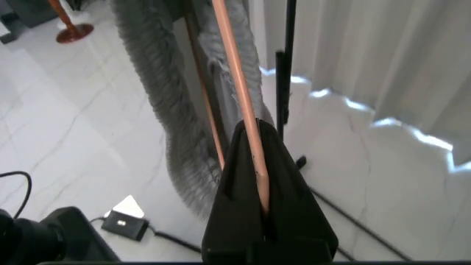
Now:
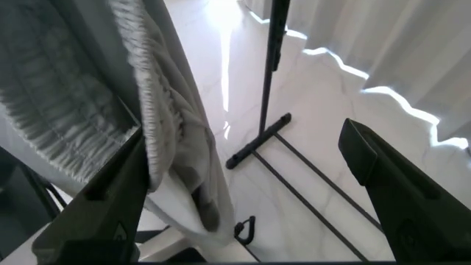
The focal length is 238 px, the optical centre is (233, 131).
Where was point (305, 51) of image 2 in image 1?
[311, 93]
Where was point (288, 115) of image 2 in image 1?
[303, 158]
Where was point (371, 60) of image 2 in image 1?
[375, 96]
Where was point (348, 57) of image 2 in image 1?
[353, 95]
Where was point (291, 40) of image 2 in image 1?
[297, 86]
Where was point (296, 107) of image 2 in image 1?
[310, 150]
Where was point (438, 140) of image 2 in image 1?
[455, 165]
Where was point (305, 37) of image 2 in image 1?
[310, 82]
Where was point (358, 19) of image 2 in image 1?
[355, 63]
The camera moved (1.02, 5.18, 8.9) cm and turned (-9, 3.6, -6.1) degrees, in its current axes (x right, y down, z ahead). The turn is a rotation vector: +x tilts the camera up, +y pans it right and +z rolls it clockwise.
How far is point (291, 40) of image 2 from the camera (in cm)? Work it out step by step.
Same point in image 1: (297, 86)
Lens distortion: small
With the camera's turn undone = (297, 86) rotated by (9, -3.6, 6.1) degrees = (290, 53)
Disparity in y = 53 - 40 = 13 px
Pixels from centre = 53 - 131 = -78 px
Depth = (focal length * move down - pixels from centre * move ahead) / disparity = (238 * 5.18 - (-78) * 8.9) / 13 = (1232.84 - (-694.2)) / 13 = 1927.04 / 13 = 148.2 cm
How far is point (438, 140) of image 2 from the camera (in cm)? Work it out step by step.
Same point in image 1: (455, 165)
Lens distortion: too large to triangulate
Depth ≈ 107.1 cm
